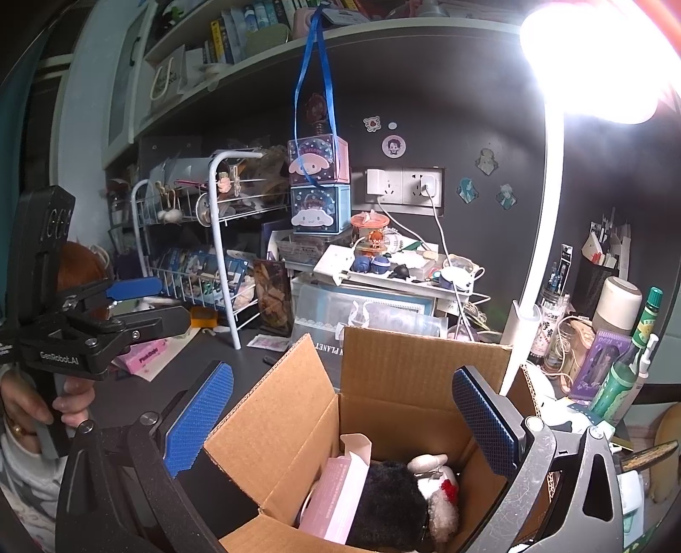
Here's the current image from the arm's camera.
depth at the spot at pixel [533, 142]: 33.8 cm
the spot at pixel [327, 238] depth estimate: 44.7 cm
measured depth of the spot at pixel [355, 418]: 23.6 cm
